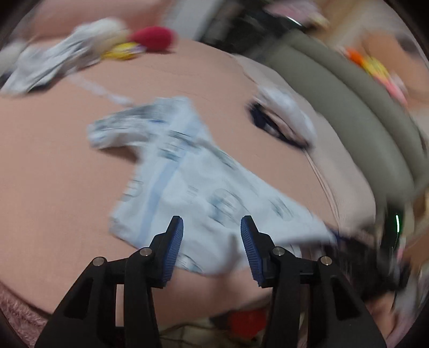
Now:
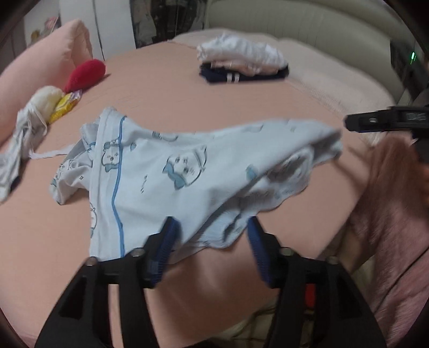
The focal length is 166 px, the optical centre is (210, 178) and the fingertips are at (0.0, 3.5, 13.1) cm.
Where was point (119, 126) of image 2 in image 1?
[193, 125]
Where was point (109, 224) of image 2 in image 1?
[145, 204]
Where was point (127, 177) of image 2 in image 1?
[181, 177]
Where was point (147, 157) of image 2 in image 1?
[205, 172]
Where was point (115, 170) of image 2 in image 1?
[174, 162]
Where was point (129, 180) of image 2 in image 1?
[182, 180]
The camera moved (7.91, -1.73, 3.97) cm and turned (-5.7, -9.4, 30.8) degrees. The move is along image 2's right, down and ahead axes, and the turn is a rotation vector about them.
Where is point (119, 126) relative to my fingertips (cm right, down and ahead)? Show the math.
Same point in image 1: (193, 125)
Lens distortion: too large to triangulate
Estimated depth ≈ 16.2 cm
Right of the camera ≈ -10.4 cm
Down from the camera ≈ -5.9 cm
From the fingertips = (right, down, depth) - fingertips = (-10.4, -5.9, 16.2) - (0.0, 3.5, 13.1) = (-10.4, -9.4, 3.1) cm
Would the fingertips close on that exact spot? no
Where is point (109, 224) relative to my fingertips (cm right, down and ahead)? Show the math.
Same point in image 1: (145, 204)
Lens distortion: too large to triangulate
Estimated depth ≈ 13.6 cm
Right of the camera ≈ -10.0 cm
Down from the camera ≈ 4.5 cm
From the fingertips = (right, down, depth) - fingertips = (-10.0, 4.5, 13.6) - (0.0, 3.5, 13.1) = (-10.0, 1.0, 0.5) cm
Would the fingertips close on that exact spot? no
